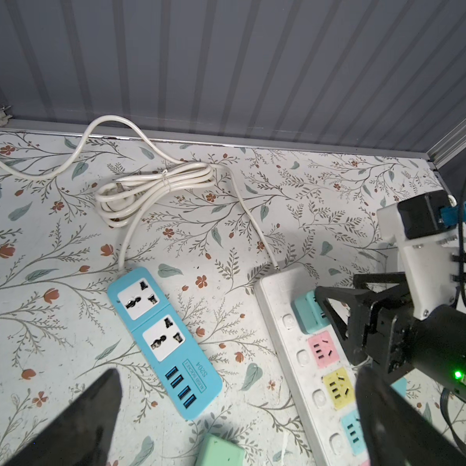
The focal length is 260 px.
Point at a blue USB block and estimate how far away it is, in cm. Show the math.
Location: (176, 358)
Endpoints: (120, 277), (207, 405)
Span in the image = sqrt((207 - 120)**2 + (405 - 277)**2) = 155 px
Actual span ~ 15.8 cm
Distance = focal length * actual span / span in the image = 260 * 15.8 / 155 = 26.5 cm
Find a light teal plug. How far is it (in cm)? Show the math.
Location: (220, 452)
Endpoints: (200, 450), (243, 450)
Span in the image = 243 - 200 = 43 px
Actual span ~ 4.2 cm
Distance = focal length * actual span / span in the image = 260 * 4.2 / 43 = 25.4 cm
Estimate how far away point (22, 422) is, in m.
0.24
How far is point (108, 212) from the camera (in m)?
0.34
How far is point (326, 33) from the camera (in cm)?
39.7
